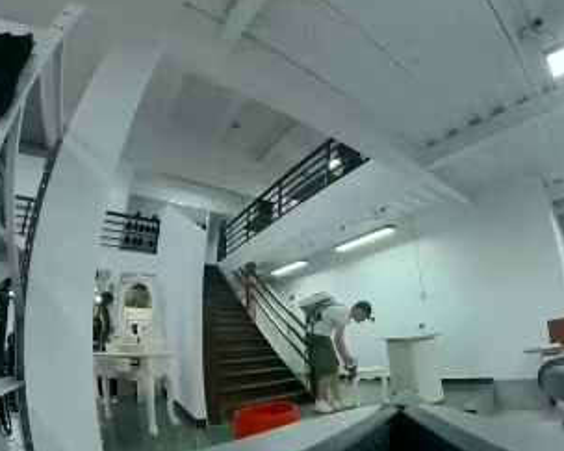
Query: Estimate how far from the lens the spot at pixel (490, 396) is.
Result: Depth: 2.14 m.
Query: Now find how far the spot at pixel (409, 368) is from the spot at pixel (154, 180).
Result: It comes to 6.14 m.
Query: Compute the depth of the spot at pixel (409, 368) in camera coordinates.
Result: That's 2.66 m.
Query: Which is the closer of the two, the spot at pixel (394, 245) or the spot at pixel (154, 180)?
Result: The closer one is the spot at pixel (394, 245).
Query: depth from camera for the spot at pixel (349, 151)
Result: 3.83 m or so.
